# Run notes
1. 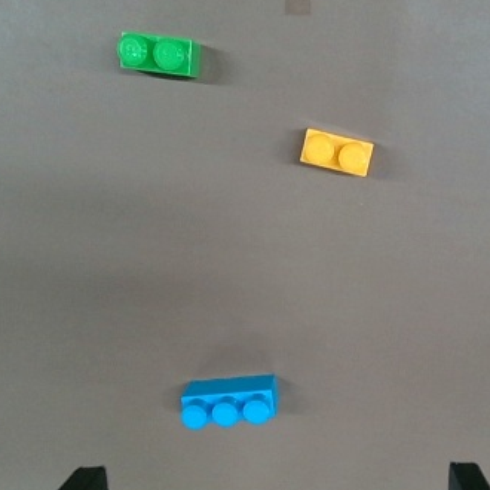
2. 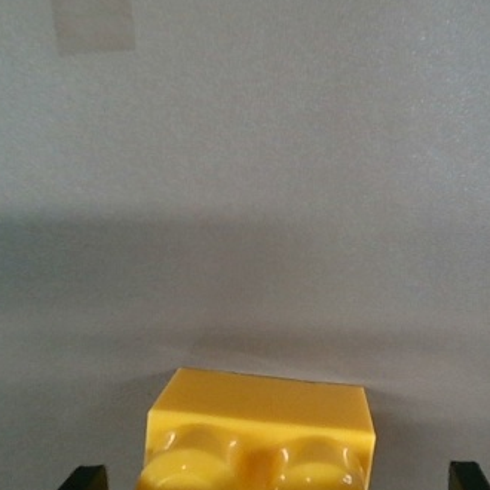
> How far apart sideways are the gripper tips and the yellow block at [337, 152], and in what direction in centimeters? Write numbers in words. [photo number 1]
Right three centimetres
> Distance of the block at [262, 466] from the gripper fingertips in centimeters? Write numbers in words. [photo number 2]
One centimetre
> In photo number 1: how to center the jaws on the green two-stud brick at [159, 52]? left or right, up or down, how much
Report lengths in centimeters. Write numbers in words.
Left thirteen centimetres, up twenty-one centimetres
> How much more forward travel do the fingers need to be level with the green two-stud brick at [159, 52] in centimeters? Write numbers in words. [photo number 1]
Thirty-five centimetres
